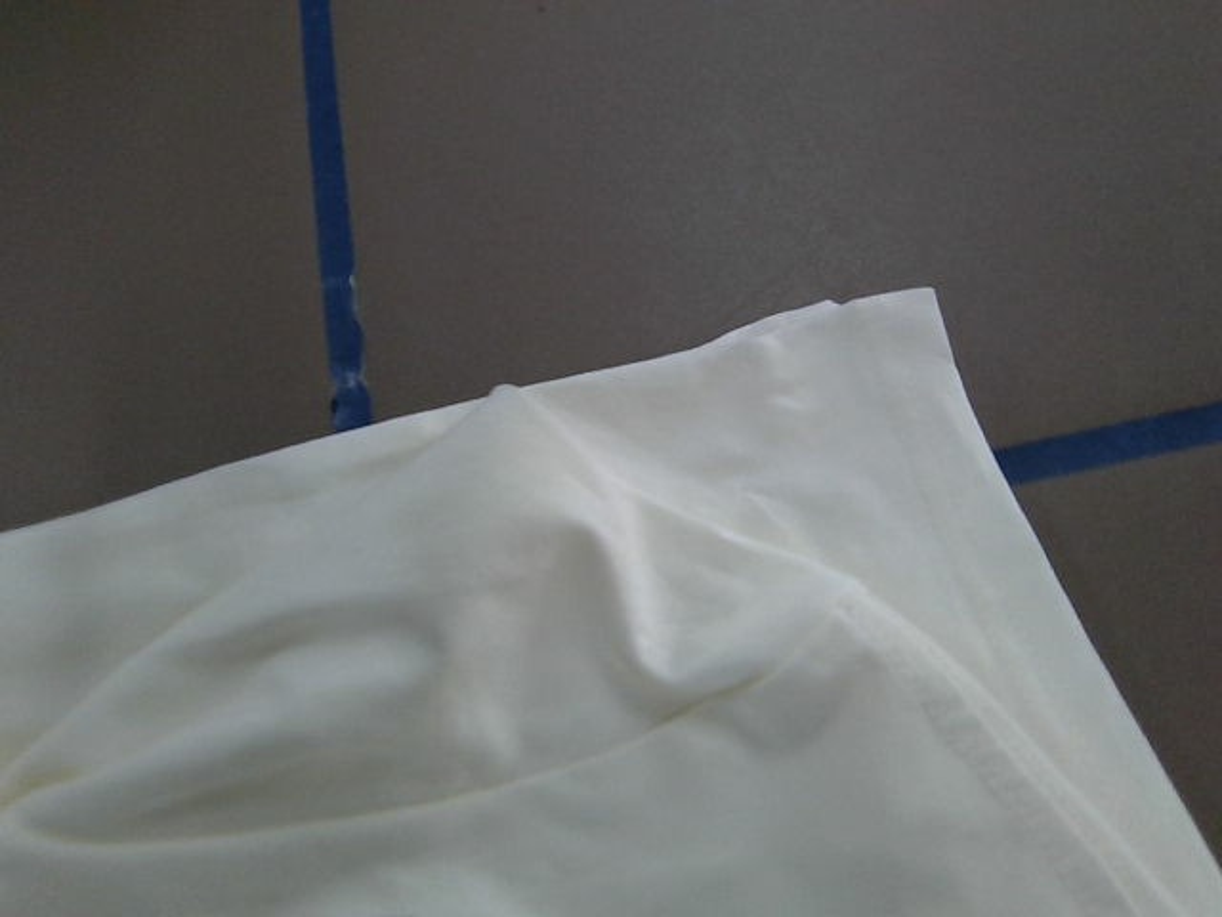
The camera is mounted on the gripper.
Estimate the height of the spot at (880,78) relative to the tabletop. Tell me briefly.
Its height is 0.0 centimetres.
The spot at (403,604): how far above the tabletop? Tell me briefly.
It's 1.7 centimetres up.
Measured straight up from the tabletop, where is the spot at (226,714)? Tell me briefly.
It's 1.5 centimetres up.
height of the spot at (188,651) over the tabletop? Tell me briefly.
It's 1.5 centimetres up.
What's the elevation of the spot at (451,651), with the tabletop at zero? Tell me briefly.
It's 1.6 centimetres up.
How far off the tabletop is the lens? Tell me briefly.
The camera is at 20.1 centimetres.
